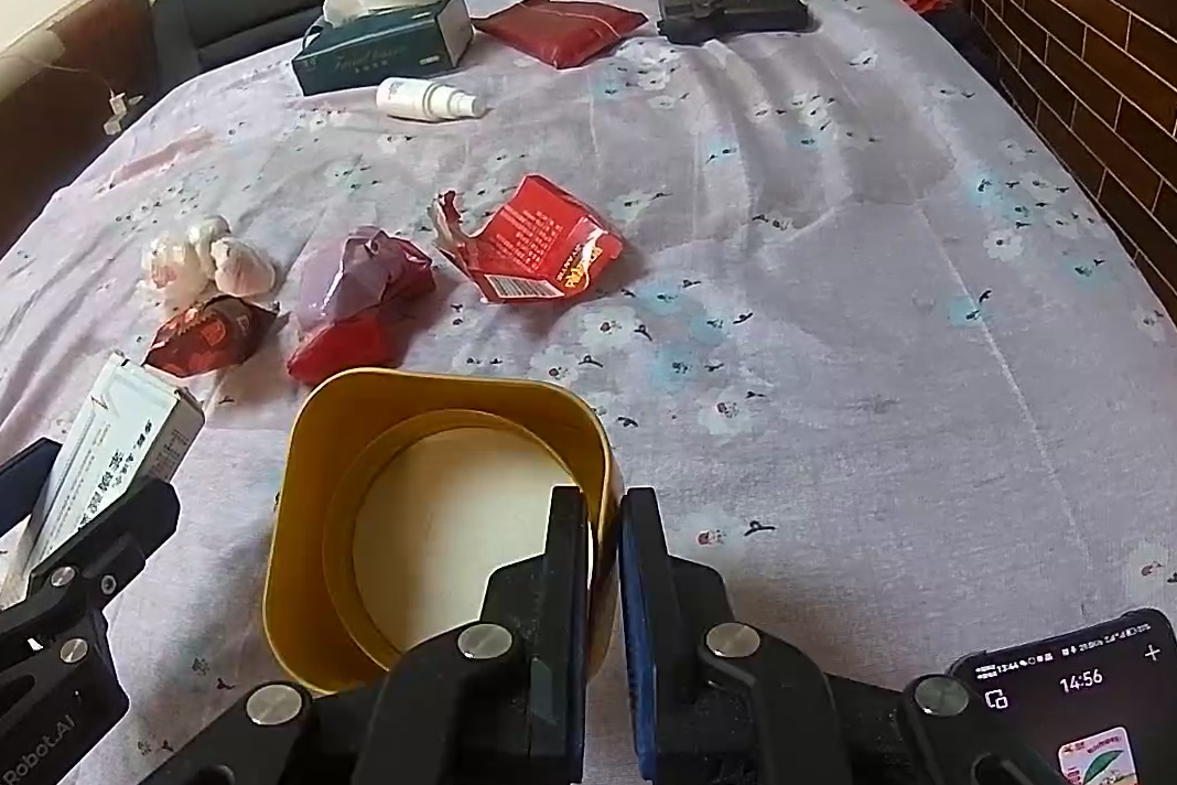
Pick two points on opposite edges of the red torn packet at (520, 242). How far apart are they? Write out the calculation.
Physical span: about 7.3 cm
Edges: (447, 258), (610, 224)
Span in the image = sqrt((610 - 447)^2 + (258 - 224)^2) = 167 px
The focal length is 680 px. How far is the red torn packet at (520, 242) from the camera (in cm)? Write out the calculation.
Depth = focal length * physical span / span in the image = 680 * 7.3 / 167 = 29.7 cm
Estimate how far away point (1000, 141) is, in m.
0.305
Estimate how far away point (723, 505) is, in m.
0.202
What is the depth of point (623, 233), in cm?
31.1
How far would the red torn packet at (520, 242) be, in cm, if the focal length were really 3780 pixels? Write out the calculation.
Depth = focal length * physical span / span in the image = 3780 * 7.3 / 167 = 165.2 cm
